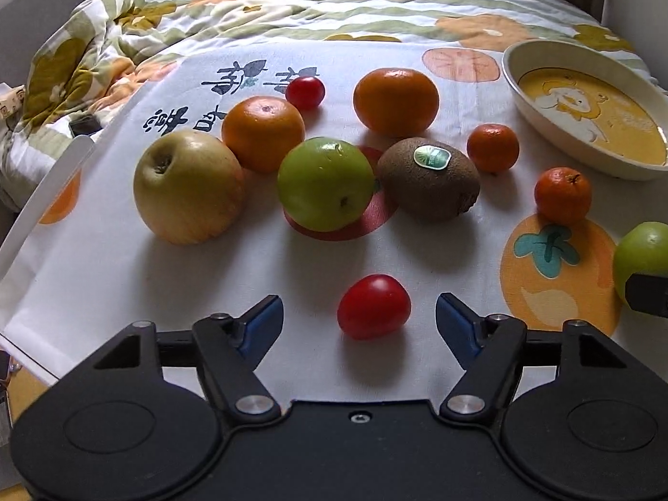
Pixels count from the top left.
[request] 3 cm wide hole, the kiwi seen at (437,189) pass or not
(Y/N)
[reply] N
[request] Would the green apple seen at (325,183) make it through a 3 cm-wide passage? (Y/N)
[reply] N
[request] Looking at this photo, what's the depth of the kiwi seen at (437,189)?
[reply] approximately 19.2 cm
[request] How far is the flowered quilt seen at (125,38) from me, looking through this camera?
[reply] approximately 81.2 cm
